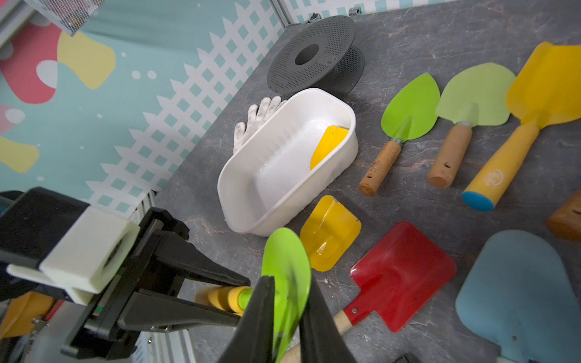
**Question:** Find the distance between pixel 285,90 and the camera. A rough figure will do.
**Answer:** Its depth is about 16 inches.

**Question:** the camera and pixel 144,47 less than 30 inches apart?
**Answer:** Yes

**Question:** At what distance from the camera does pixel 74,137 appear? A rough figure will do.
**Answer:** Looks like 21 inches.

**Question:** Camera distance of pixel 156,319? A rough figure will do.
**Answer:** Looks like 6 inches.

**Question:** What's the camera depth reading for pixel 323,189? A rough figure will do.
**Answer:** I'd estimate 13 inches.

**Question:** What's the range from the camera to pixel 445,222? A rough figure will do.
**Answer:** Roughly 9 inches from the viewpoint.

